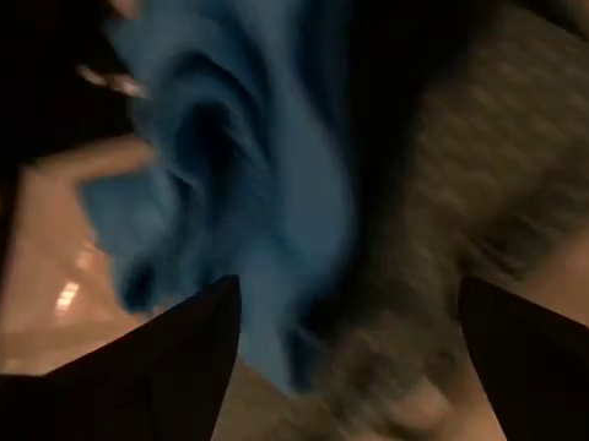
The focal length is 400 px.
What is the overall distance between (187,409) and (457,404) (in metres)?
0.136

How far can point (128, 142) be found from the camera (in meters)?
0.217

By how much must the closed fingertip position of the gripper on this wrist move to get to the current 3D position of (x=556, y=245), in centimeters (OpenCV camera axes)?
(8.0, -1.0, 3.0)

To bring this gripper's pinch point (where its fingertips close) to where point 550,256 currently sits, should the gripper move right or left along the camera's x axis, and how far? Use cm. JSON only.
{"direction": "right", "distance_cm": 7.9}

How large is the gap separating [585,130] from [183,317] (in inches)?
5.65

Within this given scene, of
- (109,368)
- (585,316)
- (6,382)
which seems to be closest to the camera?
(6,382)

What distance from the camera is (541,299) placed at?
0.144 meters

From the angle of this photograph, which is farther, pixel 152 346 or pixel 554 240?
pixel 554 240

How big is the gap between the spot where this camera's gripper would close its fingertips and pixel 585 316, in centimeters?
9.3

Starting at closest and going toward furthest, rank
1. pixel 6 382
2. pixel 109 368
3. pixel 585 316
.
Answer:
pixel 6 382
pixel 109 368
pixel 585 316

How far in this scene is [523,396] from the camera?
0.248ft

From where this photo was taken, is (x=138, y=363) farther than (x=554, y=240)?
No

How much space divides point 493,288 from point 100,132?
0.666 ft

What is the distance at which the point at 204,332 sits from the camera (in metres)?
0.077

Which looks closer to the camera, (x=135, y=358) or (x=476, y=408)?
(x=135, y=358)

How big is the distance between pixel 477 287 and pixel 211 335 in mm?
63

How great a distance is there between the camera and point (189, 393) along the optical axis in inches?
2.83

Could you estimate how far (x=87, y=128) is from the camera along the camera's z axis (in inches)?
8.45

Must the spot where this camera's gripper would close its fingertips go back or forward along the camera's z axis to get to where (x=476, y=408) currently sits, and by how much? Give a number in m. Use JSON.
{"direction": "forward", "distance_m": 0.051}

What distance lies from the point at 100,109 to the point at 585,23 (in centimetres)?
22.2

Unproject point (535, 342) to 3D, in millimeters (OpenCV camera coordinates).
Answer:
(45, 23, 72)

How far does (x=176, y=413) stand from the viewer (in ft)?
0.219

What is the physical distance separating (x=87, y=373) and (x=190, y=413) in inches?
0.93

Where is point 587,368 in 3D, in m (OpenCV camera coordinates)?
(0.046, 0.023, 0.059)

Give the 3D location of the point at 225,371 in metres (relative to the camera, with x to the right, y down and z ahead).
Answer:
(-0.016, 0.034, 0.090)

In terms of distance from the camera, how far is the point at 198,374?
0.246 feet

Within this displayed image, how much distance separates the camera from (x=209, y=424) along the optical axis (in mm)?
83
